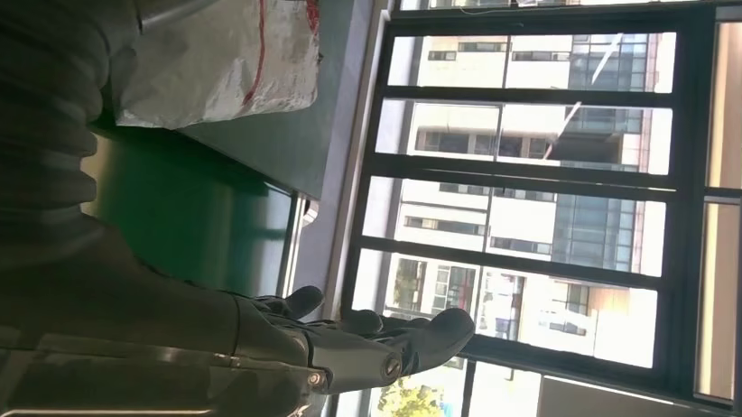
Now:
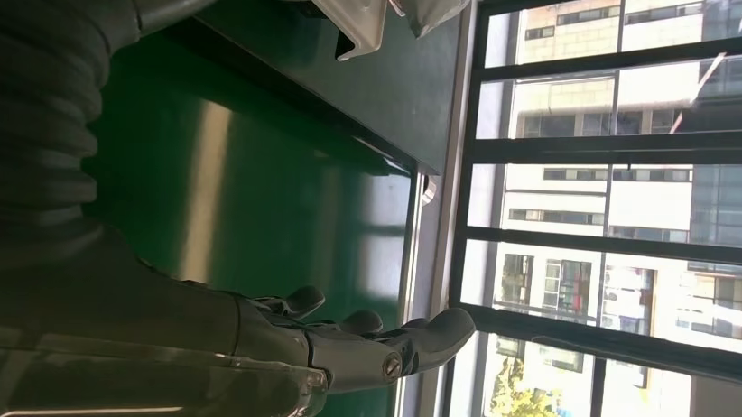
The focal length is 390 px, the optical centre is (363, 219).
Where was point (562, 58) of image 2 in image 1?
[457, 85]
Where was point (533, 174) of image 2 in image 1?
[430, 186]
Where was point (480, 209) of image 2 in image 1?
[378, 218]
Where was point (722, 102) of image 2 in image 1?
[581, 138]
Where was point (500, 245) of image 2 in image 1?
[393, 254]
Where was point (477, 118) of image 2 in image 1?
[378, 133]
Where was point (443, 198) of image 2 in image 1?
[340, 208]
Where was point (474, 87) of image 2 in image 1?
[376, 102]
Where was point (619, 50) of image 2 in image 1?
[503, 85]
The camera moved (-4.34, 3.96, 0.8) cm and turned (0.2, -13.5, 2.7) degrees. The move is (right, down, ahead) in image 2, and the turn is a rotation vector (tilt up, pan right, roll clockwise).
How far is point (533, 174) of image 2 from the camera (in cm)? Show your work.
In image 1: (430, 186)
Lens distortion: small
Corrected for the turn = (430, 186) rotated by (-0.2, 13.5, -2.7) degrees = (529, 179)
Disparity in y = 179 - 174 = 5 px, too small to triangulate
Depth ~ 254.0 cm
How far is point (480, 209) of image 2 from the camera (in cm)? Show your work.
In image 1: (378, 218)
Lens distortion: small
Corrected for the turn = (378, 218) rotated by (-0.2, 13.5, -2.7) degrees = (473, 216)
Disparity in x = 473 - 480 = -7 px, too small to triangulate
Depth ~ 258.6 cm
